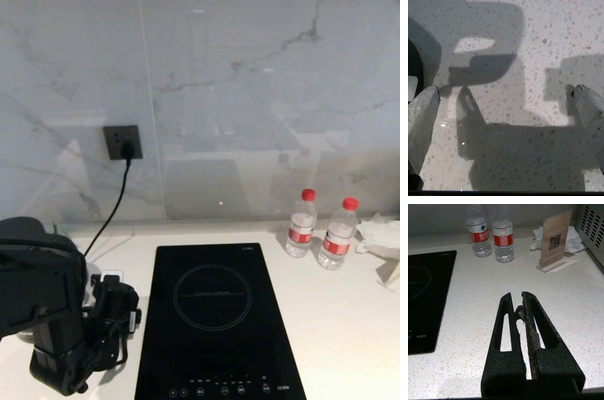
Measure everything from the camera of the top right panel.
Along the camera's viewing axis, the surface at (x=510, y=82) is 6 in out.
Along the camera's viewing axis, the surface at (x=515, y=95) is 6 in out.
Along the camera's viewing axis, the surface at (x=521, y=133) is 6 in out.
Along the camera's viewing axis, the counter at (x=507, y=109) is 6 in out.
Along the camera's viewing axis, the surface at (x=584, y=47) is 6 in out.
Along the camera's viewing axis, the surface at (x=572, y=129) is 5 in out.
